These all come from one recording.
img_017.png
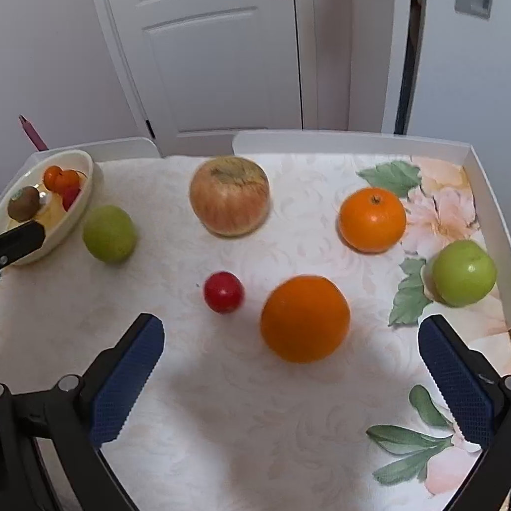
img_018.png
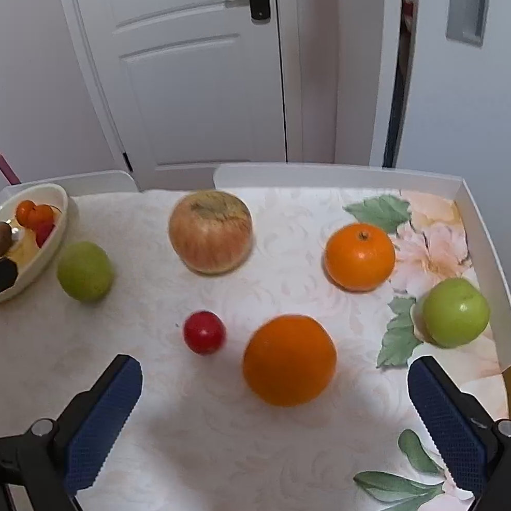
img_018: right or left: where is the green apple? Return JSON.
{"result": "right"}
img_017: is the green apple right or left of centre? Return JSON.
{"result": "right"}
